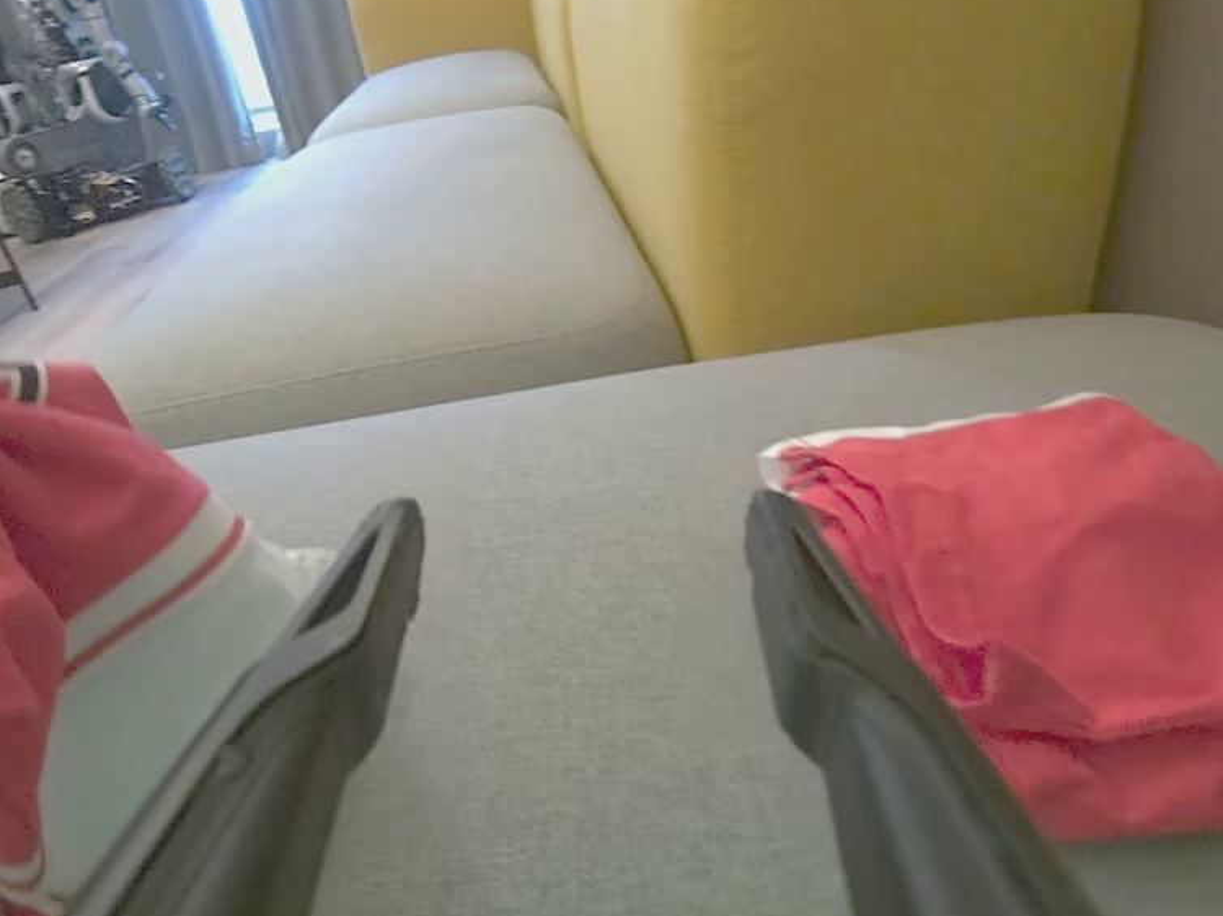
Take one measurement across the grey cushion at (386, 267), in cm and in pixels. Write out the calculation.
True size ≈ 50.3 cm
Endpoints: (136, 310), (625, 228)
Size in pixels = √((625 − 136)² + (310 − 228)²) = 496 px
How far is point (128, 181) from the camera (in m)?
3.071
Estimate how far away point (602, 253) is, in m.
0.766
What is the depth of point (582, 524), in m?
0.345
